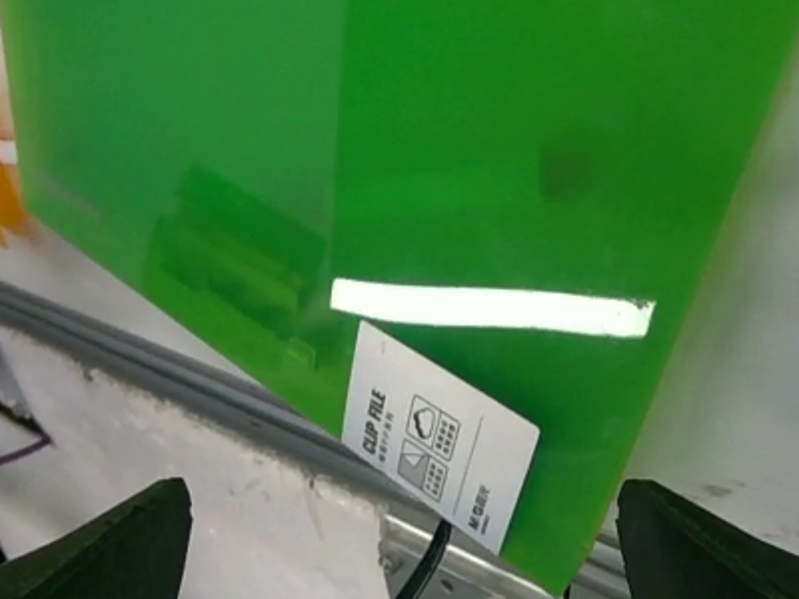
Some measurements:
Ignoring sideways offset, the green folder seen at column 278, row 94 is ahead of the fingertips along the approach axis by 15 centimeters.
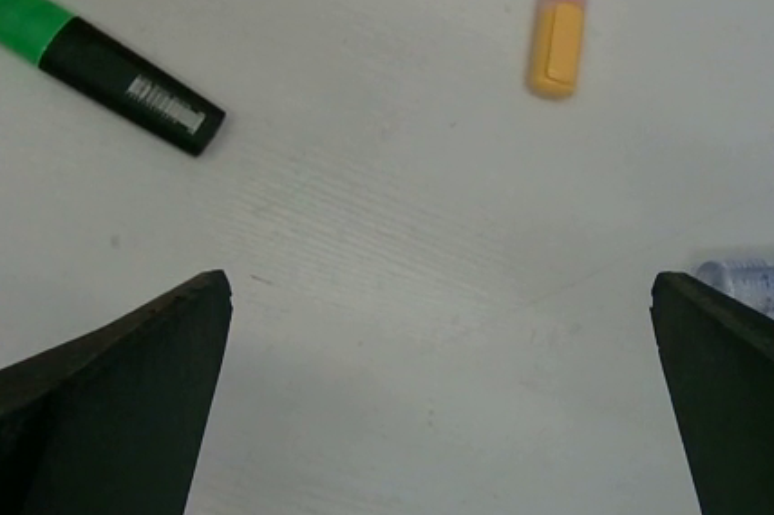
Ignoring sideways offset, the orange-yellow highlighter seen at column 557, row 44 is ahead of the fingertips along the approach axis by 20 centimeters.
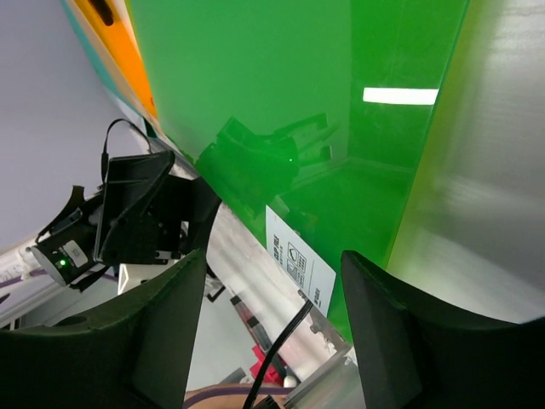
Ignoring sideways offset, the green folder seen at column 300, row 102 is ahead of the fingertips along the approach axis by 6 centimeters.
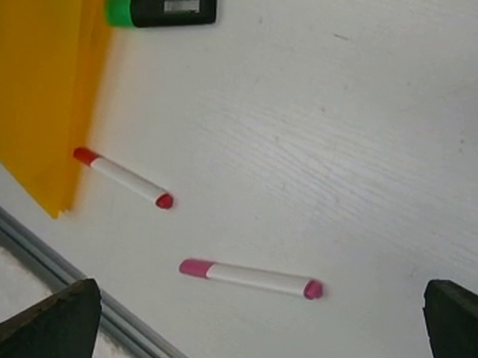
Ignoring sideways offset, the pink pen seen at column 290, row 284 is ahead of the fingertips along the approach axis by 12 centimeters.
